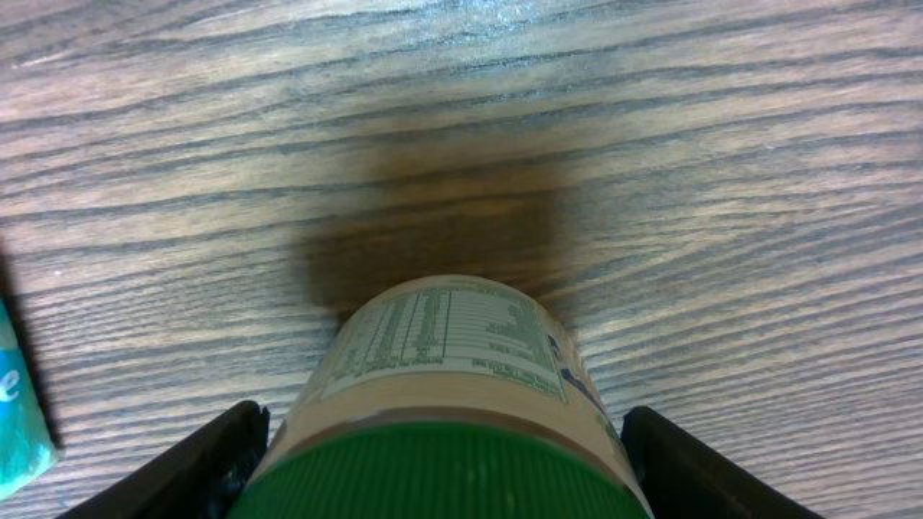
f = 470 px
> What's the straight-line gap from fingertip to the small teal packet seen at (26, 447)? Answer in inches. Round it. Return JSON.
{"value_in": 5}
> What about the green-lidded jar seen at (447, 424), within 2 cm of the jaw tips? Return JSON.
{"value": false}
